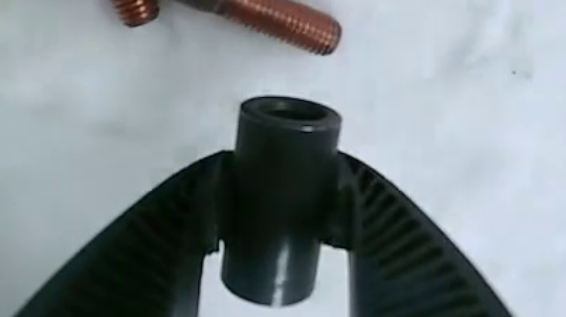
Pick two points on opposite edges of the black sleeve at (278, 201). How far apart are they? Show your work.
Physical span ≈ 4.1 cm
Opposite edges: (262, 303), (296, 98)
Apparent span = sqrt((296 - 262)^2 + (303 - 98)^2) = 208 px
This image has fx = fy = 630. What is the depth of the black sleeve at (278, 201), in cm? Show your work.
Distance = focal length * physical span / apparent span = 630 * 4.1 / 208 = 12.4 cm
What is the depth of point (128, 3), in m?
0.144
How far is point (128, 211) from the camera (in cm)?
11.0
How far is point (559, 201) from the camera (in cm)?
16.7
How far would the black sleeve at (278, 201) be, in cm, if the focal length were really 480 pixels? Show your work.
Distance = focal length * physical span / apparent span = 480 * 4.1 / 208 = 9.5 cm
